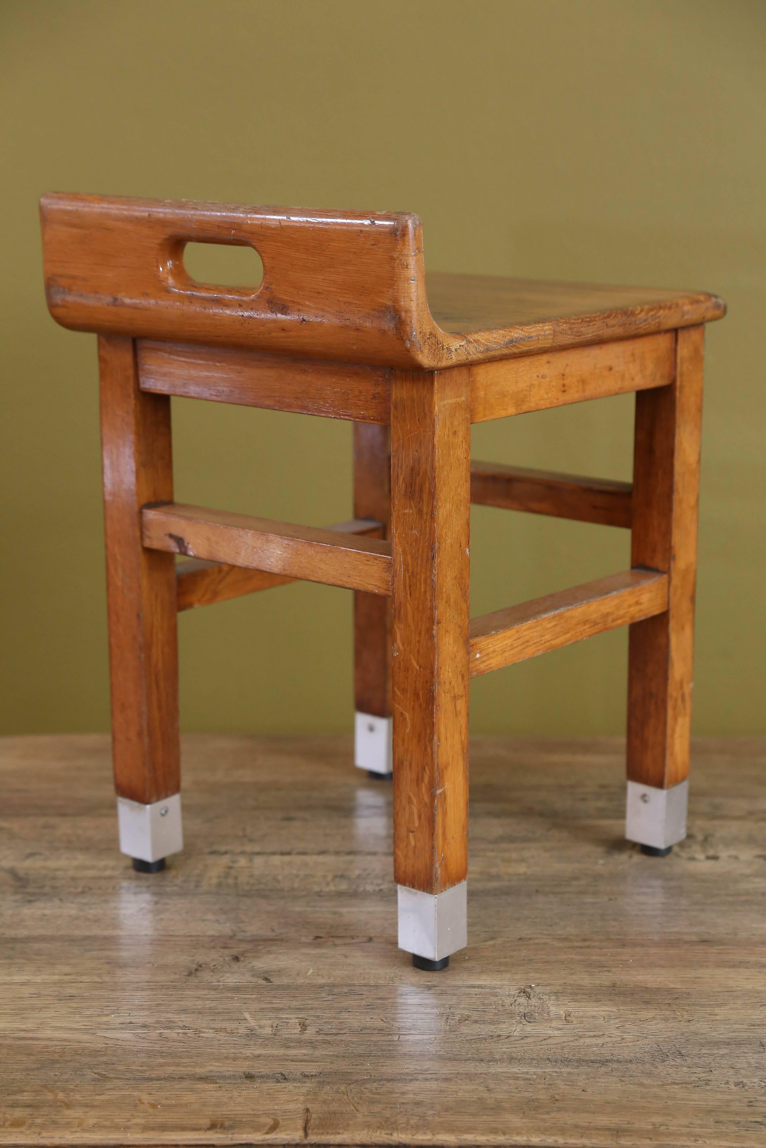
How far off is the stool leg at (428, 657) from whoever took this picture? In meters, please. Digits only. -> 1.35
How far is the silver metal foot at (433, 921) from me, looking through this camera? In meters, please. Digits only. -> 1.40
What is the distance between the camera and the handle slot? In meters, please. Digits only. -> 1.92
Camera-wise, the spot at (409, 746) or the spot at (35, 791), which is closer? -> spot at (409, 746)
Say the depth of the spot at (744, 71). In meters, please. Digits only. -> 1.85
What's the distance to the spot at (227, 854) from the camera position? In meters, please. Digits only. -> 1.60
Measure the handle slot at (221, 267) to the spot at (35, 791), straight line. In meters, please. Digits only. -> 0.50
